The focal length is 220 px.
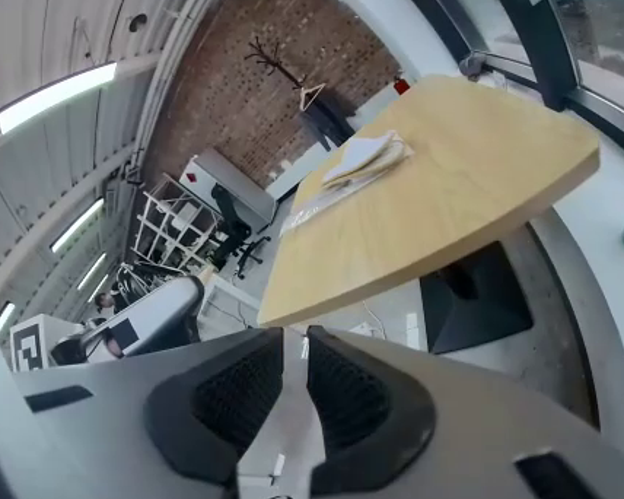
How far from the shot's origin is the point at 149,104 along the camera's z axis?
2.177m

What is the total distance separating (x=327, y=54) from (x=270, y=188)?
7.140 ft

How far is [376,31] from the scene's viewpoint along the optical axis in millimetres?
1419

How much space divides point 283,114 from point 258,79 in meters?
0.556

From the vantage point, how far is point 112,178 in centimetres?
318.5

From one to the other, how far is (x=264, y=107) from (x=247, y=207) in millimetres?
1469

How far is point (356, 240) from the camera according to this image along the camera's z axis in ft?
1.227

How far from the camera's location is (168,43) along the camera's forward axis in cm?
154.8

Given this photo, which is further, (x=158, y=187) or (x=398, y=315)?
(x=158, y=187)

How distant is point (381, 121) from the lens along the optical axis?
0.582 m

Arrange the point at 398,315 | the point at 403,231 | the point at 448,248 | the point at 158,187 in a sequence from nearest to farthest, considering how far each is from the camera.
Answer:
1. the point at 448,248
2. the point at 403,231
3. the point at 398,315
4. the point at 158,187

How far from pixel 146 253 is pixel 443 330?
6.287m

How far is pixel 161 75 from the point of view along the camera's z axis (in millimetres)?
1898

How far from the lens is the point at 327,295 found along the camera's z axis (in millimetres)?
351

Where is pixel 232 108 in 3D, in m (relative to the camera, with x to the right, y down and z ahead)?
(-1.094, -1.936, 2.549)

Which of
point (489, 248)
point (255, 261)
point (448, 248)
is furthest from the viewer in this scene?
point (255, 261)

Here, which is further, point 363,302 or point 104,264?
point 104,264

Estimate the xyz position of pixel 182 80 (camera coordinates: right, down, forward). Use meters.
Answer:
(-1.813, -2.339, 2.255)

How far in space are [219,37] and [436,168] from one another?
3137mm

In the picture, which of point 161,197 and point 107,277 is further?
point 107,277

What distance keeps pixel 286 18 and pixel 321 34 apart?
17.26 inches

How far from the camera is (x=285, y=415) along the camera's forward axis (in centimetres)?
116.0

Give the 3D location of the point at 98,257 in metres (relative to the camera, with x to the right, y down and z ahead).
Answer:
(-5.233, 0.365, 4.087)
